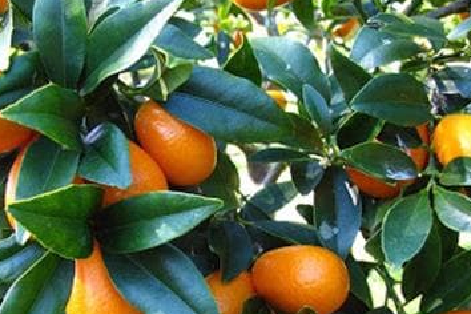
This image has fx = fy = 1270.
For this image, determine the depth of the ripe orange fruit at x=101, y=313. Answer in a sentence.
I'd estimate 46.0 centimeters.

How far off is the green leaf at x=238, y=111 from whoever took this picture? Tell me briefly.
Maybe 48.6 centimeters.

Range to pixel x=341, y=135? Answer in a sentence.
Its depth is about 55.0 centimeters.

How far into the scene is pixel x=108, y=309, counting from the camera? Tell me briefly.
46.0 centimeters from the camera.

